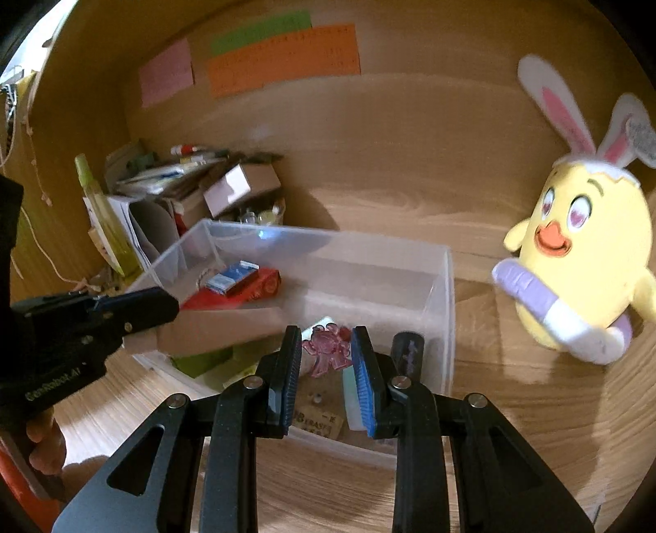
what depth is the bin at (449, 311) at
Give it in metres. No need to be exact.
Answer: 0.14 m
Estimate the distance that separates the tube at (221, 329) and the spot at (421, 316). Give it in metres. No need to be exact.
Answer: 0.18 m
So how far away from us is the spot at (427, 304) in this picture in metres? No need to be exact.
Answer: 0.22 m
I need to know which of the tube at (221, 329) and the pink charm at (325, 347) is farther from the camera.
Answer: the tube
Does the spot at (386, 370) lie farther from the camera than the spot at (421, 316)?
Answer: no
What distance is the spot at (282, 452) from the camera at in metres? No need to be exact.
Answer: 0.15 m
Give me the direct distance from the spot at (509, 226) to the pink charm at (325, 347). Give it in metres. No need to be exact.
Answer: 0.27 m
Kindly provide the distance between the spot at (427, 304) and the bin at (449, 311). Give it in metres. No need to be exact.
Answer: 0.09 m
